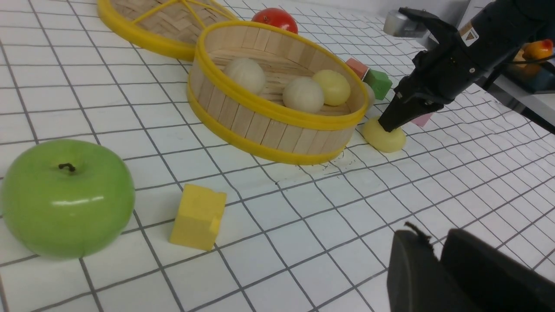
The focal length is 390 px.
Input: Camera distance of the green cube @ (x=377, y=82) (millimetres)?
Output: Approximately 620 mm.
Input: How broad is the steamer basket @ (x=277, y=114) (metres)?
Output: About 0.198 m, judging by the image.
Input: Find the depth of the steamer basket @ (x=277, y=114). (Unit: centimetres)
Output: 39.3 cm or so.
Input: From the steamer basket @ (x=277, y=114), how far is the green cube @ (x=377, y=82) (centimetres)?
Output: I get 28.6 cm.
